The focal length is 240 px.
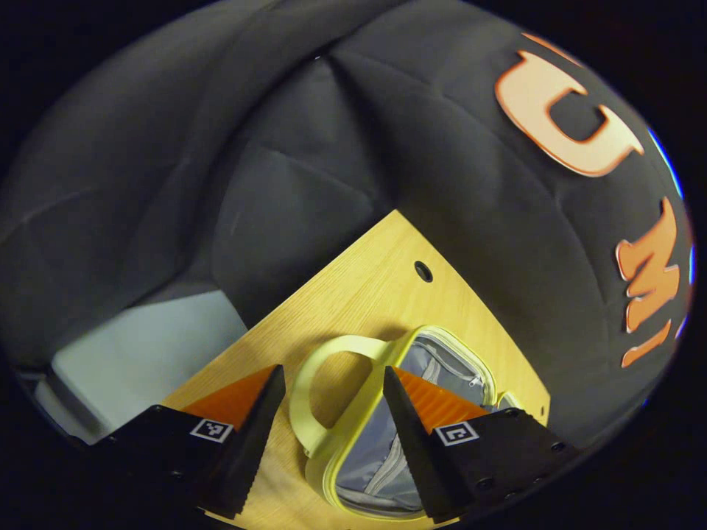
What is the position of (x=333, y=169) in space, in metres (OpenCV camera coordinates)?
(-0.045, -0.270, 0.541)

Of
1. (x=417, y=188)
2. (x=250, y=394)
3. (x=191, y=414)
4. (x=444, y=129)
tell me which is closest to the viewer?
(x=191, y=414)

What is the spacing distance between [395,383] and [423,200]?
511 mm

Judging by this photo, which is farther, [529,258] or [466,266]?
[466,266]

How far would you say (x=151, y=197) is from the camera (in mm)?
349

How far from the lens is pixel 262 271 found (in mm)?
746

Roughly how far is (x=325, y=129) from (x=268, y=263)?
491 mm

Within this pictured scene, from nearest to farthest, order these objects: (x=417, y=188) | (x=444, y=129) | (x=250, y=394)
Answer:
(x=250, y=394) → (x=444, y=129) → (x=417, y=188)

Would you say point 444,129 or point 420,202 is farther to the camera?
point 420,202

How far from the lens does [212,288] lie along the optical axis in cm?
74.5

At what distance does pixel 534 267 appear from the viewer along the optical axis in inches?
18.29

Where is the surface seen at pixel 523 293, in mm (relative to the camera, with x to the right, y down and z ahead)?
(471, 84, 521)

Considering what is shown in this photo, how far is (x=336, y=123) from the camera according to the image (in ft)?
1.485

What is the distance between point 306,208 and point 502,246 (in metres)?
0.520

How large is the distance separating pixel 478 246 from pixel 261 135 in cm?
61.6

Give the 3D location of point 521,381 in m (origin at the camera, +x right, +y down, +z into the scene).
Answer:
(0.609, 0.459, 0.575)

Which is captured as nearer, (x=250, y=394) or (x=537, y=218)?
(x=250, y=394)

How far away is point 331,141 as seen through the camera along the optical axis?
19.14 inches

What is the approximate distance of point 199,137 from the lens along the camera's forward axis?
0.336 metres

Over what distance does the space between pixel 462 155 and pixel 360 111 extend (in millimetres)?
249

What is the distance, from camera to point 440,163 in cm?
45.4

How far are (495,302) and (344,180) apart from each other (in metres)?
0.574

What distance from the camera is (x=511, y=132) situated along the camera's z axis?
0.323 m
